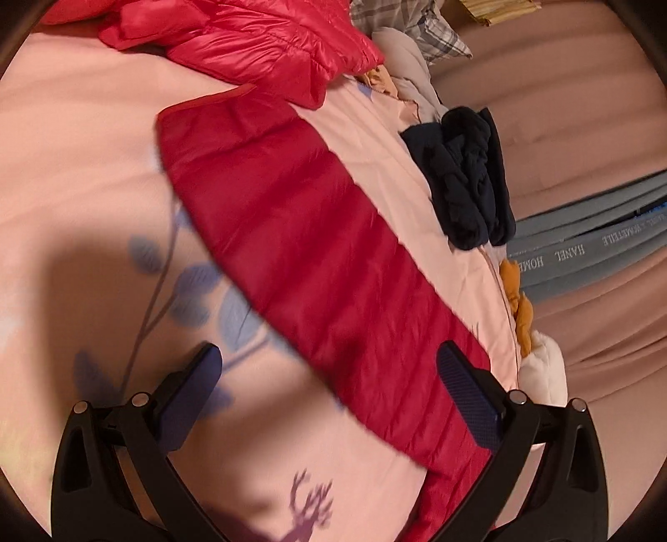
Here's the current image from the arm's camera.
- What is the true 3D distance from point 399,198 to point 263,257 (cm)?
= 24.1
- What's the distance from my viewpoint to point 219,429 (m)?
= 0.094
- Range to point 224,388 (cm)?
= 10.4
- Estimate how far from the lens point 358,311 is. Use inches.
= 6.4
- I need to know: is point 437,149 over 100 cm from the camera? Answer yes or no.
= No
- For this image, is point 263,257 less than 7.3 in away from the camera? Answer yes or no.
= Yes
